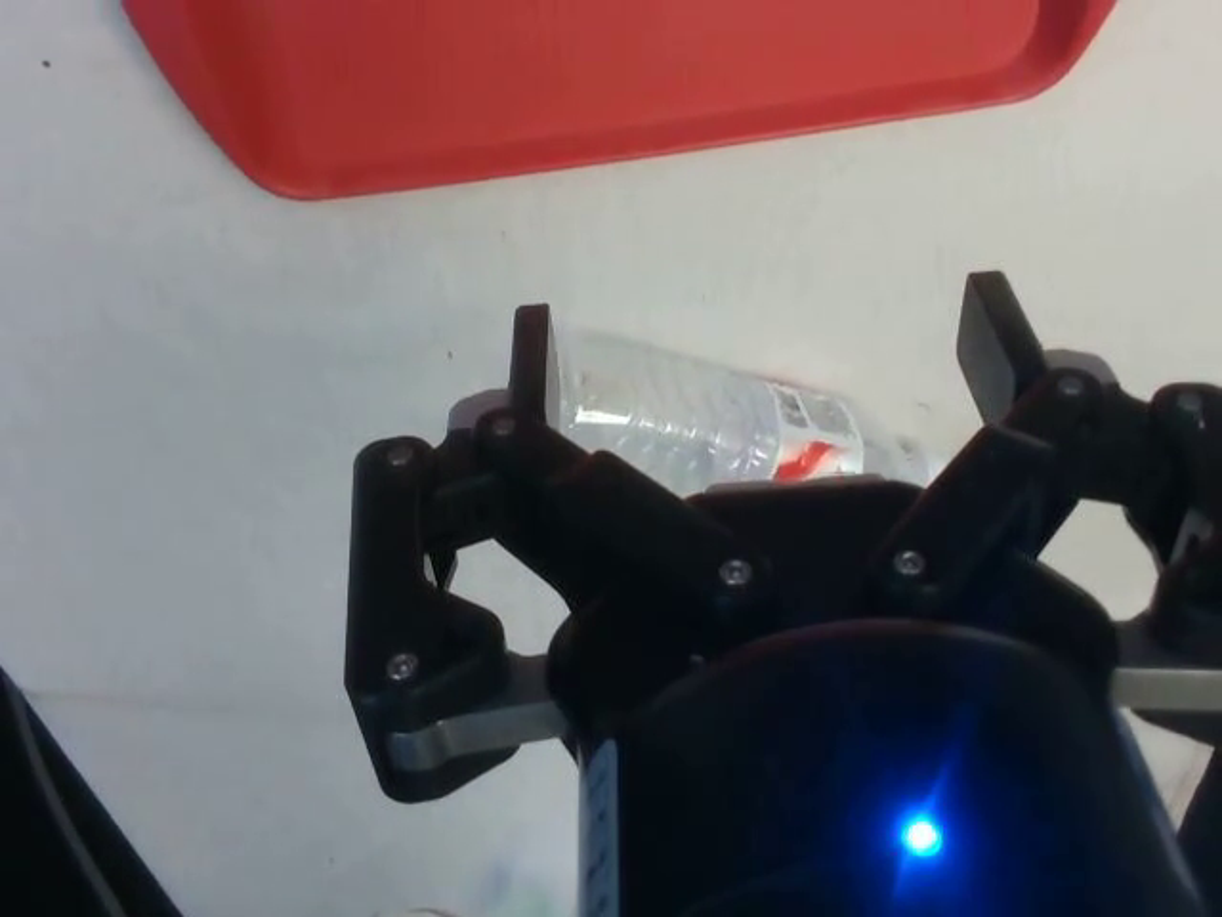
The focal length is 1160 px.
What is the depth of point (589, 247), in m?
0.536
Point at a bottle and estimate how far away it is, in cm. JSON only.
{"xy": [697, 425], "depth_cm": 54.5}
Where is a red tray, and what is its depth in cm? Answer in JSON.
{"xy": [329, 96], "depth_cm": 47.0}
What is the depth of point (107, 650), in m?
0.666
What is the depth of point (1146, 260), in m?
0.590
